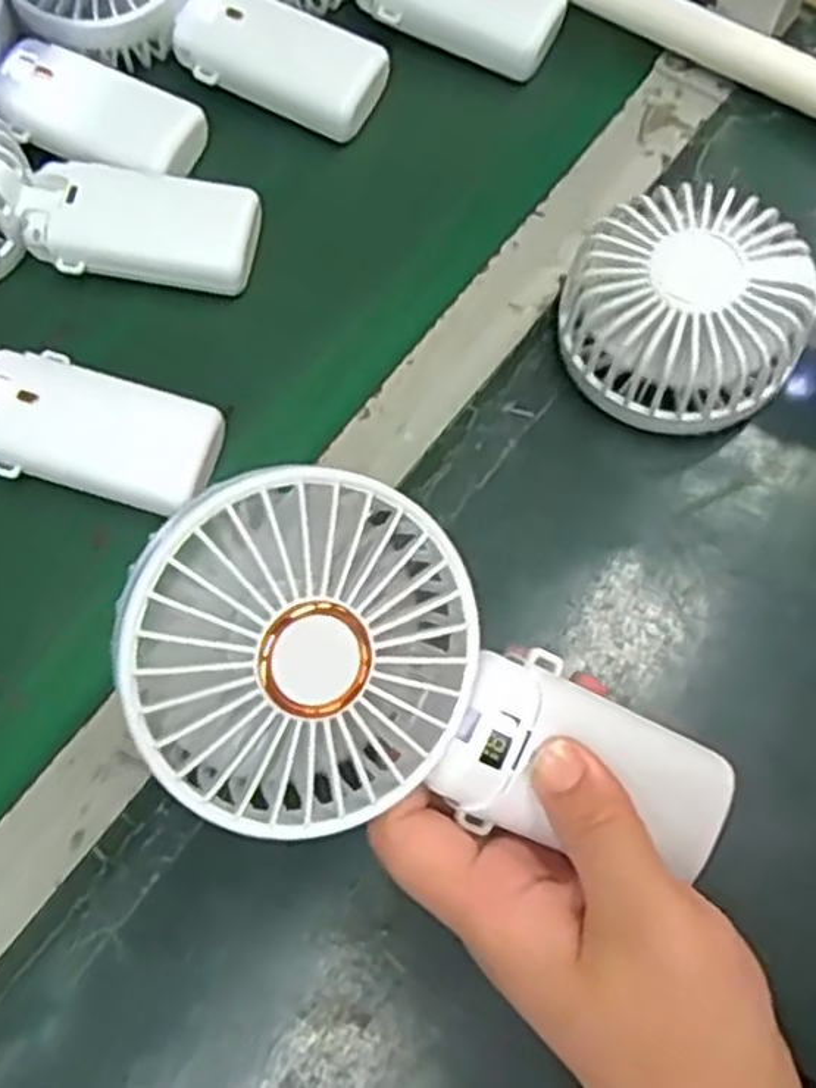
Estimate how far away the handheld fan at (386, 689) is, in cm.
26.1
